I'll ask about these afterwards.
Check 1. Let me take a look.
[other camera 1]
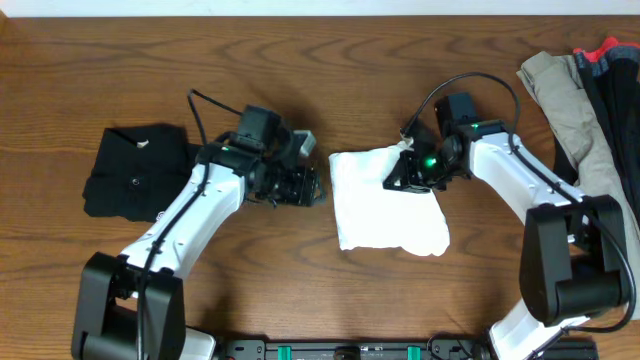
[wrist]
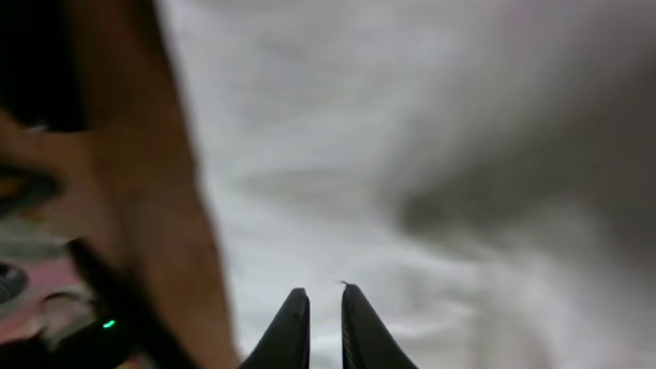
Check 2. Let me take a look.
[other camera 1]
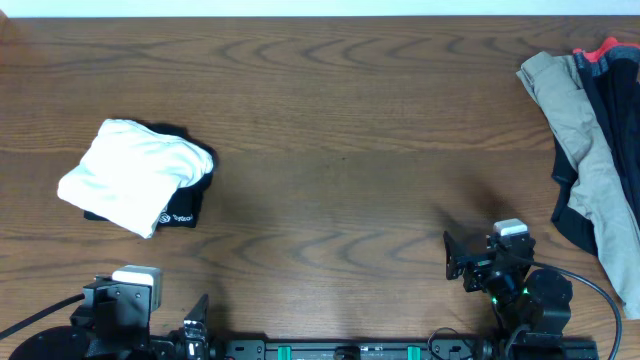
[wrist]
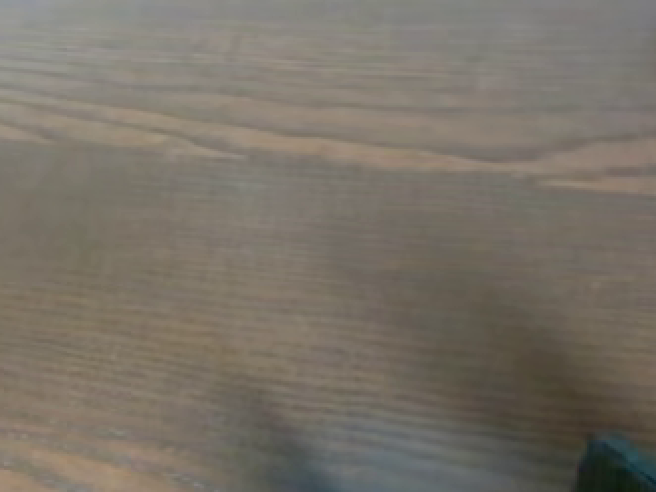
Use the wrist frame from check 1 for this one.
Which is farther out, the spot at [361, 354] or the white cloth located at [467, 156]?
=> the white cloth located at [467, 156]
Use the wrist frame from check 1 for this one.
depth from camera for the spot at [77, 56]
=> ~0.314 m
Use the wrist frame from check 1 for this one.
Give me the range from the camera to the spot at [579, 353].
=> ~0.118 m
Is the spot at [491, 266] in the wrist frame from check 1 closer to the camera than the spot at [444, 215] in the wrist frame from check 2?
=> yep
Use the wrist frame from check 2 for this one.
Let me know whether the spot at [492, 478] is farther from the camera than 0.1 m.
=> yep
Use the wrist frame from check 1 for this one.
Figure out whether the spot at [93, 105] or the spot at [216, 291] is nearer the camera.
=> the spot at [216, 291]
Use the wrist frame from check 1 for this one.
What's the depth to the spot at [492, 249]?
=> ~0.122 m
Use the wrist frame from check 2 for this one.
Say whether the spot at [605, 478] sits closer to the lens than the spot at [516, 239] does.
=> yep
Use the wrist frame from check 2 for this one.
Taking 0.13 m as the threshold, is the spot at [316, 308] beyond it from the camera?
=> yep
